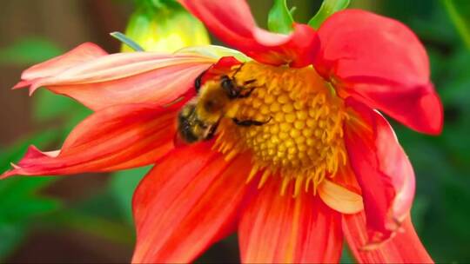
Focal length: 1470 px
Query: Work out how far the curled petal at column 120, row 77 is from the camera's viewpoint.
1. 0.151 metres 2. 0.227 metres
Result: 2
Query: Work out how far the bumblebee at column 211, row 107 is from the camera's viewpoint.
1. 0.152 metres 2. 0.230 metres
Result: 2
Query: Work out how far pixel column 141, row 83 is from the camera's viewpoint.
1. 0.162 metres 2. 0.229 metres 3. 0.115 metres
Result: 2
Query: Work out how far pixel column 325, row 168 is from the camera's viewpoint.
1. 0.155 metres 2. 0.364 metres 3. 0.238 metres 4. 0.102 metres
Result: 3
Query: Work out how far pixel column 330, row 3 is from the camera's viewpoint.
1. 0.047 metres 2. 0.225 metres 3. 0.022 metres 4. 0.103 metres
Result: 2
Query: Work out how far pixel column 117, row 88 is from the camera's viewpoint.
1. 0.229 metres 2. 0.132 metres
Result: 1
